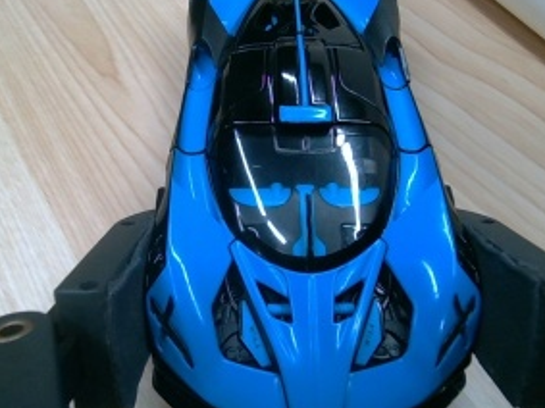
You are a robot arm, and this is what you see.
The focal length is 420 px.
Input: Report the depth value at pixel (x=257, y=166).
Output: 7.4 cm
Input: how far away is pixel (x=355, y=372) from the camera in this shot
Output: 6.5 cm
Input: Find the real distance, not the image one, between pixel (x=418, y=337) and pixel (x=355, y=372).
Output: 1.2 cm
Input: what depth is pixel (x=418, y=337) at
Output: 6.8 cm
Input: What's the depth to pixel (x=492, y=272)?
Output: 7.5 cm
Input: From the camera's point of view, is pixel (x=79, y=349) more than 10 cm away? Answer yes or no.
Output: no
Input: Say whether pixel (x=260, y=91) is located less than 10 cm from the camera that shot this. Answer yes or no.
Output: yes
Input: Could you estimate how far pixel (x=384, y=262) is from the camera?
Output: 7.1 cm
